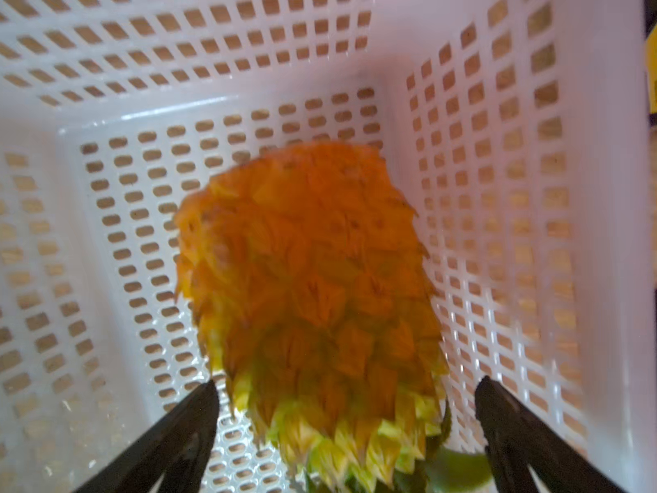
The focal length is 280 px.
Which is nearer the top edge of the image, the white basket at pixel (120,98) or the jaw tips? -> The white basket at pixel (120,98).
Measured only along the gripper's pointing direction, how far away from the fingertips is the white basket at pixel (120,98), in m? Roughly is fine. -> Around 0.09 m.
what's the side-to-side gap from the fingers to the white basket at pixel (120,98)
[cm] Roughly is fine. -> 12 cm left.
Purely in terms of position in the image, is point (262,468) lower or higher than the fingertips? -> Lower.
